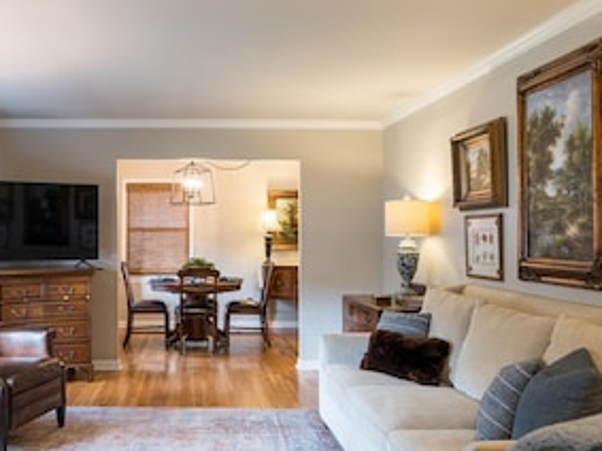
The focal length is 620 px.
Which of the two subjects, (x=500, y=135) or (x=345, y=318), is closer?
(x=500, y=135)

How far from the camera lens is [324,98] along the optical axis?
16.1ft

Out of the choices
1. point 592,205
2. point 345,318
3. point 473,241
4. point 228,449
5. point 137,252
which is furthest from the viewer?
point 137,252

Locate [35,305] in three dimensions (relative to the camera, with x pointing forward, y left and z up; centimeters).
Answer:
(490, 223, -67)

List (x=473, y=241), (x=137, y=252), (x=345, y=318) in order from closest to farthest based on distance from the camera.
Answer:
(x=473, y=241) → (x=345, y=318) → (x=137, y=252)

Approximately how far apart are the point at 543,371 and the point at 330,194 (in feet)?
11.7

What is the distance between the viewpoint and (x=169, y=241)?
820 cm

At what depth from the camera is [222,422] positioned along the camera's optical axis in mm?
4108

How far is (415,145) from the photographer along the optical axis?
5223mm

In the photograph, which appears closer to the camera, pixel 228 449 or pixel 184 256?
pixel 228 449

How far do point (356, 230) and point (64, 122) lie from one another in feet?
9.56

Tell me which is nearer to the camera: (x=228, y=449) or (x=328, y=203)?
(x=228, y=449)

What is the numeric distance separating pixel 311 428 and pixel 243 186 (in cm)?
477

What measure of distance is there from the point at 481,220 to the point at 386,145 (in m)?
1.99

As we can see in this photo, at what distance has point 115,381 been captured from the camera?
5.17 meters

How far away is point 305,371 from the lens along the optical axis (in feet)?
19.1

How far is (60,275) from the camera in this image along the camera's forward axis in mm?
5028

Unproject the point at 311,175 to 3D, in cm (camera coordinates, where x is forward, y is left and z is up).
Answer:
(587, -6, 47)

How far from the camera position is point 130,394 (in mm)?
4766

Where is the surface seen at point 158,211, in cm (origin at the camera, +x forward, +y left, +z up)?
(816, 196, 19)

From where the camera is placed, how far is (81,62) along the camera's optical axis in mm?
3669

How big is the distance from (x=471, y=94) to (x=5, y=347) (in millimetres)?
3538

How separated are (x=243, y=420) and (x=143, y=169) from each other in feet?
15.3
